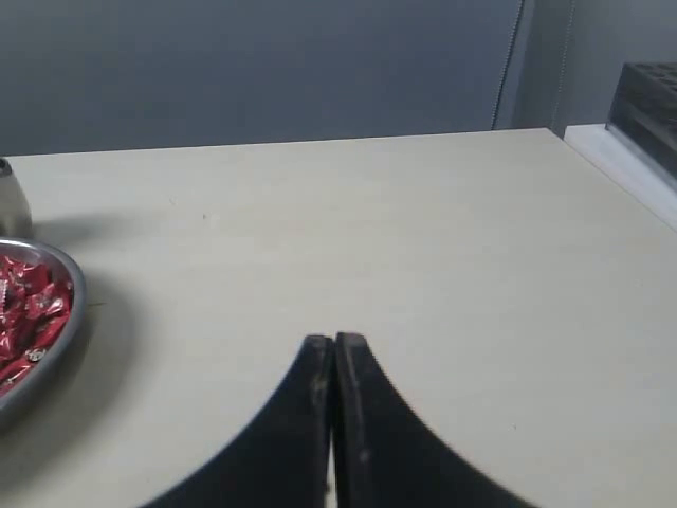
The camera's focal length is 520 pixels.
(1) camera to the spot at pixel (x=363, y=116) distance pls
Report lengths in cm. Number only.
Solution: 89.3
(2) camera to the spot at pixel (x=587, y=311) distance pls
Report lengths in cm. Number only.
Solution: 40.6
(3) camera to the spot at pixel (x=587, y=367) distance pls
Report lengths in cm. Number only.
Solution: 36.0
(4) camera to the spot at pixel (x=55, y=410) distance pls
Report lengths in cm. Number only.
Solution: 33.4
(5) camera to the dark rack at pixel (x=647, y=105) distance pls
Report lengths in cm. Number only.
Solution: 57.5
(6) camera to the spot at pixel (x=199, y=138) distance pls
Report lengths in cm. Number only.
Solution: 85.7
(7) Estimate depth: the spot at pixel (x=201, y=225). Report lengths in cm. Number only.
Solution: 51.1
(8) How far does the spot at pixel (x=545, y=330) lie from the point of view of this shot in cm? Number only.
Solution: 38.9
